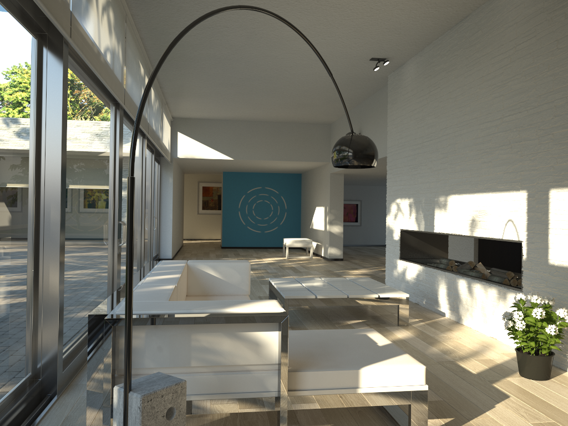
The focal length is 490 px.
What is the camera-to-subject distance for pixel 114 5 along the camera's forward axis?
166 inches

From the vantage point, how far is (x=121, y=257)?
16.8ft

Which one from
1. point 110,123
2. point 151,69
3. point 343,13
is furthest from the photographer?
point 151,69

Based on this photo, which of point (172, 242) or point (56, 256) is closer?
point (56, 256)

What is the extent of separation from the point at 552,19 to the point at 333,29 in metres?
2.25

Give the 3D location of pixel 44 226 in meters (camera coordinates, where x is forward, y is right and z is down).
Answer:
(2.84, -1.39, 0.12)

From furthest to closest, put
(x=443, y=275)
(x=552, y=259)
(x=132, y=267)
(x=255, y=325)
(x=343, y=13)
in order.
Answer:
(x=443, y=275) > (x=343, y=13) > (x=552, y=259) > (x=255, y=325) > (x=132, y=267)

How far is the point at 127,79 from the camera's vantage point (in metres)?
4.95

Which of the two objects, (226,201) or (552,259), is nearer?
(552,259)

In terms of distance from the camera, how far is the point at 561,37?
11.7 feet

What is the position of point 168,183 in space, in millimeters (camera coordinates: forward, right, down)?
(10446, -2456, -496)

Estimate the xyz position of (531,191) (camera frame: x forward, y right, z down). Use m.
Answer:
(3.85, 1.94, -0.12)

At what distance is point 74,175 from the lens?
3.30 metres

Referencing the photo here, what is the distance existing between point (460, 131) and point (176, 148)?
22.6 feet

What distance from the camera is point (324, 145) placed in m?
11.0

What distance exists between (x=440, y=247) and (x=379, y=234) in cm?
932

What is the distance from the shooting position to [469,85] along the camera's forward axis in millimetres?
4805

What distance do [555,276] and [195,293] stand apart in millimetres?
2780

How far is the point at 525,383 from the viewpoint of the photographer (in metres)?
3.20

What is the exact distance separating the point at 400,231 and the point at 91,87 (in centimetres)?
428

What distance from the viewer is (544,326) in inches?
126

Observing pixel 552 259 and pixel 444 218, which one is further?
pixel 444 218

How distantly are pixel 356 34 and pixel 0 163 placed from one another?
410 cm
